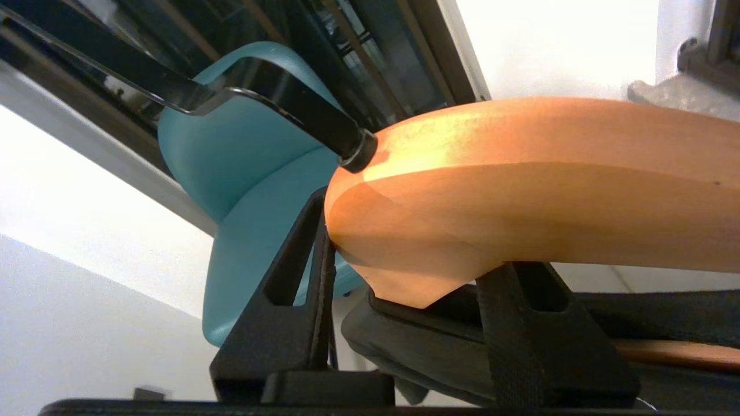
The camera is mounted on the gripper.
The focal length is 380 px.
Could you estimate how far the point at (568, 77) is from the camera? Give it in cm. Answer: about 101.7 centimeters
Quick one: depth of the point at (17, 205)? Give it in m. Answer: about 1.001 meters
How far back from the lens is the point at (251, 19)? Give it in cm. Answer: about 85.9 centimeters
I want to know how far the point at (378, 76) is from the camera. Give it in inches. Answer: about 40.7 inches
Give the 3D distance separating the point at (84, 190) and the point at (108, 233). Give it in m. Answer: about 0.171 meters
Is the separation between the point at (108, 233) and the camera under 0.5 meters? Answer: no
